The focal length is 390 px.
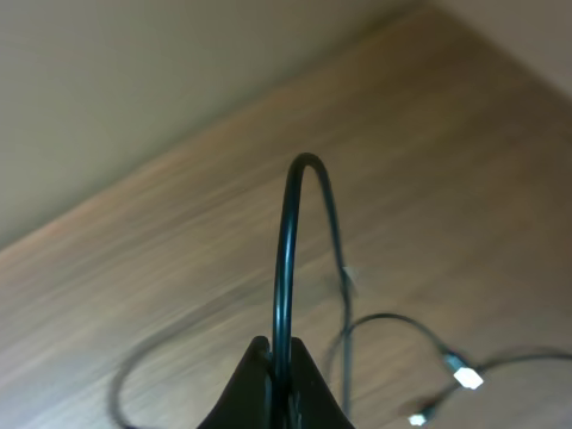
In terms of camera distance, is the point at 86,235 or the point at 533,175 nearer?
the point at 533,175

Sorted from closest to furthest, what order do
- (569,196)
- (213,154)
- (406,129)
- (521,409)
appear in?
1. (521,409)
2. (569,196)
3. (406,129)
4. (213,154)

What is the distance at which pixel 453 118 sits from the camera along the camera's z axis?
18.82 inches

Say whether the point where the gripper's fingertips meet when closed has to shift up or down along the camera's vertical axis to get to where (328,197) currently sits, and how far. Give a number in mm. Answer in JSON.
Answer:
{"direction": "up", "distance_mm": 55}

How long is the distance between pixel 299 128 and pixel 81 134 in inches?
10.68

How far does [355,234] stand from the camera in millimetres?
435

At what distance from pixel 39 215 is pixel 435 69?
0.567m

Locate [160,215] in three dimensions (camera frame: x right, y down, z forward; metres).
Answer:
(-0.161, 0.001, 0.493)

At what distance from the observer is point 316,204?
1.509ft

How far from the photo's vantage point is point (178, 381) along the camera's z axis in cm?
39.9

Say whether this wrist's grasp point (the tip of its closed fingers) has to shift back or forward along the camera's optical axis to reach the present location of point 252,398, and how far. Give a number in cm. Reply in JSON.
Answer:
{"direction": "back", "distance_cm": 3.1}

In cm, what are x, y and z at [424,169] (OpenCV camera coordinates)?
(16.2, -5.2, 45.5)

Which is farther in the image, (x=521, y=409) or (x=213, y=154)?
(x=213, y=154)

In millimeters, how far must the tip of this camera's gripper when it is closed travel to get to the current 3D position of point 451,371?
327

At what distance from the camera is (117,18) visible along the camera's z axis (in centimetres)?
38.7

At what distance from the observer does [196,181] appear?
0.505 meters

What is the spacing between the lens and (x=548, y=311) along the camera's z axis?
368 millimetres

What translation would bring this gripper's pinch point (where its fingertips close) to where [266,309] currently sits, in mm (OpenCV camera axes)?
(-19, 67, 321)

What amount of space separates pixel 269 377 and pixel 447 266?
367 millimetres

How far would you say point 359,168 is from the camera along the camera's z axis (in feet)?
1.545

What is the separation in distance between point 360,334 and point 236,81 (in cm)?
36.6

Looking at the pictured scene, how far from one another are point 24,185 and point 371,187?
1.391ft

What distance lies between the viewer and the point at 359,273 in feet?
1.362

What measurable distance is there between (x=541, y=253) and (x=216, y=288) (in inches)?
13.49

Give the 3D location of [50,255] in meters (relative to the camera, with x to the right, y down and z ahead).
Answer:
(-0.308, 0.054, 0.497)

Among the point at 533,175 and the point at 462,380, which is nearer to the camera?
the point at 462,380

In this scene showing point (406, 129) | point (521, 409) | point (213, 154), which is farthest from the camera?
point (213, 154)
